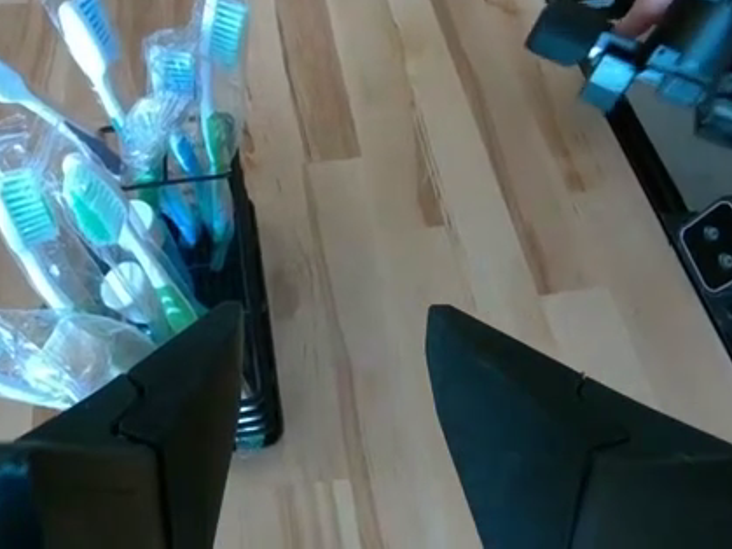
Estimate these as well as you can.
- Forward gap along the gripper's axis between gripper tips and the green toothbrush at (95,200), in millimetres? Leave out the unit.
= 78
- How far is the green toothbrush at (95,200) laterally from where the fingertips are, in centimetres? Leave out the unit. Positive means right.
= -7.1
